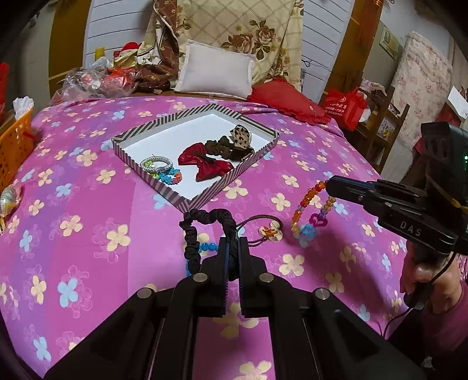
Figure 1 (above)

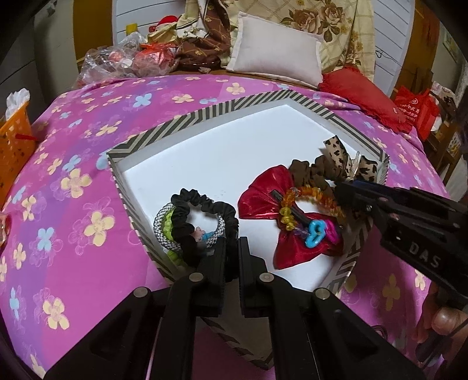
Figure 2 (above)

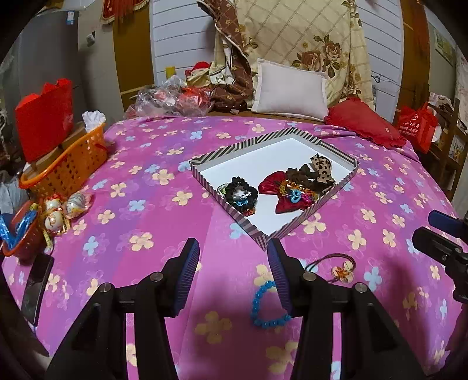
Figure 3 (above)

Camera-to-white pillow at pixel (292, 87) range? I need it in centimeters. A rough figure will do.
approx. 78 cm
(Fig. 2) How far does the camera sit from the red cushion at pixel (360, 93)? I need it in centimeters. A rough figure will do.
approx. 45 cm
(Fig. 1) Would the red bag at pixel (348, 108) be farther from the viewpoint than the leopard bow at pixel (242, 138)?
yes
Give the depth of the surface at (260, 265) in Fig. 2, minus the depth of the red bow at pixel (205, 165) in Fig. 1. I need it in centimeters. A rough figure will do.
-21 cm
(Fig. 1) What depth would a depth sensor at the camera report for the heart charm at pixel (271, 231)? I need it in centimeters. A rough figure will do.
approx. 25 cm
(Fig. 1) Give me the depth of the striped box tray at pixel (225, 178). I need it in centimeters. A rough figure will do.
approx. 28 cm
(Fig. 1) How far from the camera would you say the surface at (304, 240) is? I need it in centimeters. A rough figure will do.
approx. 26 cm
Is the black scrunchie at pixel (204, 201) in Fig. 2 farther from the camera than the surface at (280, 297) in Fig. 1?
yes
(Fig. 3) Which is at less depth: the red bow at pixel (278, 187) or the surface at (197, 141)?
the red bow at pixel (278, 187)
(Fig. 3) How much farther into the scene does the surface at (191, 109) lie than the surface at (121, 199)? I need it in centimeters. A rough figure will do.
approx. 44 cm
